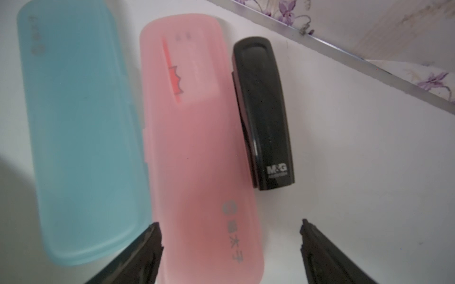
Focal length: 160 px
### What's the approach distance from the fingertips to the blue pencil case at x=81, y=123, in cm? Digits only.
5.8

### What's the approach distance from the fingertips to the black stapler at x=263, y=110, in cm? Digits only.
4.8

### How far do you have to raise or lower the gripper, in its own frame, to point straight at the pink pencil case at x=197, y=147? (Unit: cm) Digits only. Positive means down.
-2.8

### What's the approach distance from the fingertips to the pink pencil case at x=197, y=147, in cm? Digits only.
4.8

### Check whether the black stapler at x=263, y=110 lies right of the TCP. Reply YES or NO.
YES

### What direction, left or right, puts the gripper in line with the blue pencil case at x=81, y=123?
left

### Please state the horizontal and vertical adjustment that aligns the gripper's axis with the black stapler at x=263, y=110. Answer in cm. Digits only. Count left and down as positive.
[-2.0, -5.6]

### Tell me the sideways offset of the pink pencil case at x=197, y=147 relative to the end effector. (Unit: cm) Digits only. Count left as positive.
2.9

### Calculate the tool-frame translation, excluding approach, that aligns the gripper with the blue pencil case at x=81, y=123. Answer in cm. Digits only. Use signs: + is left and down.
[12.3, -4.3]

